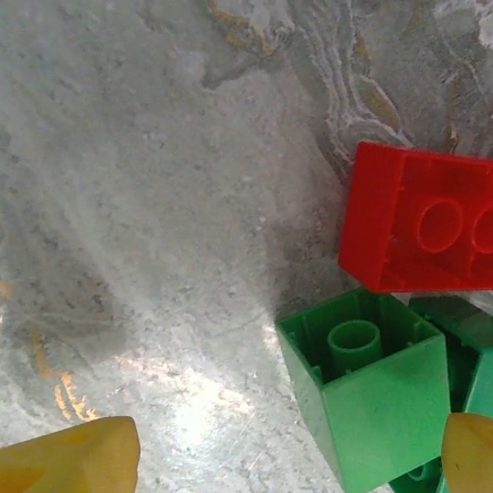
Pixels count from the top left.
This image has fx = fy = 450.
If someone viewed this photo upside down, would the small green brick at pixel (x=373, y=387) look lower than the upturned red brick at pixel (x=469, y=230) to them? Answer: no
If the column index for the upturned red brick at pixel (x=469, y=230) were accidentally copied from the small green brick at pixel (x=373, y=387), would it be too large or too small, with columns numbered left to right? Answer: too small
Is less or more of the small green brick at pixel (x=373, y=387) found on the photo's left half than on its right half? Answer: less
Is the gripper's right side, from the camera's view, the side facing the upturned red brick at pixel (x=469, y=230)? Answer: yes
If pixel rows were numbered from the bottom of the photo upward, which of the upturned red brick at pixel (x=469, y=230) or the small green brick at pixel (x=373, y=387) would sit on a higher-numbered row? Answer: the upturned red brick
